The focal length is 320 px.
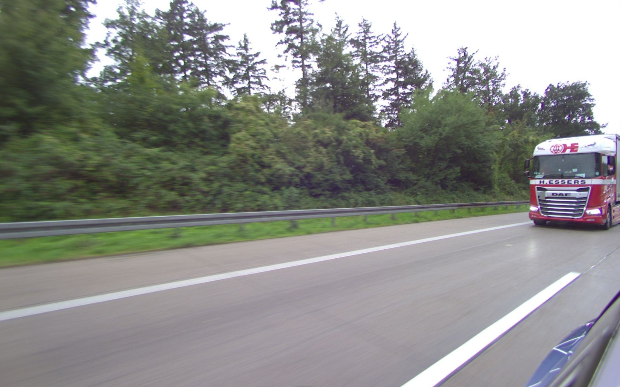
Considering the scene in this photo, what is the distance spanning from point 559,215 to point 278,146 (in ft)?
41.0

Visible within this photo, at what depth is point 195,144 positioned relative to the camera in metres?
15.6

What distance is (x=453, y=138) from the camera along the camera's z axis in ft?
82.2

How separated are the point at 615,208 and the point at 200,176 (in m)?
17.3

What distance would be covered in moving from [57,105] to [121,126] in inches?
112

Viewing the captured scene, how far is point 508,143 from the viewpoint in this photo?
3181 centimetres

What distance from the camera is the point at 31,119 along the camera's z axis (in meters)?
13.2

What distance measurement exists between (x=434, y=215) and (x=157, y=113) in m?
15.1

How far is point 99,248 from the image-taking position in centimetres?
717

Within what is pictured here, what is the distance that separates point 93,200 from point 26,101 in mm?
4690

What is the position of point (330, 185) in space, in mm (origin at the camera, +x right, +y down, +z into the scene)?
(1400, -212, 18131)

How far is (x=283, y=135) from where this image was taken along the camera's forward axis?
17.5 metres

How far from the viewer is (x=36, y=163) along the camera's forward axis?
421 inches

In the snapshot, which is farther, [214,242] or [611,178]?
[611,178]

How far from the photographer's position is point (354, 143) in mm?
18864

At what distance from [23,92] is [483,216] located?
70.3ft

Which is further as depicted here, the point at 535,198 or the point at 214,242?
the point at 535,198

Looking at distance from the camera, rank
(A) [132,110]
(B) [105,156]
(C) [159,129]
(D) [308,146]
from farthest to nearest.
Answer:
(D) [308,146] > (C) [159,129] > (A) [132,110] > (B) [105,156]

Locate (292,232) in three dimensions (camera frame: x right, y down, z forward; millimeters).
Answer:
(-456, 1372, 10649)

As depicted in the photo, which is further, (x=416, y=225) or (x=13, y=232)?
(x=416, y=225)

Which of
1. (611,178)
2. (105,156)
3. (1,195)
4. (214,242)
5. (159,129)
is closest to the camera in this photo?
(214,242)

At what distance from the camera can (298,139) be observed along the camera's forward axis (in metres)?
18.4

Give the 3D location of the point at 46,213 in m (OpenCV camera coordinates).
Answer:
(-7.79, 0.70, 9.63)
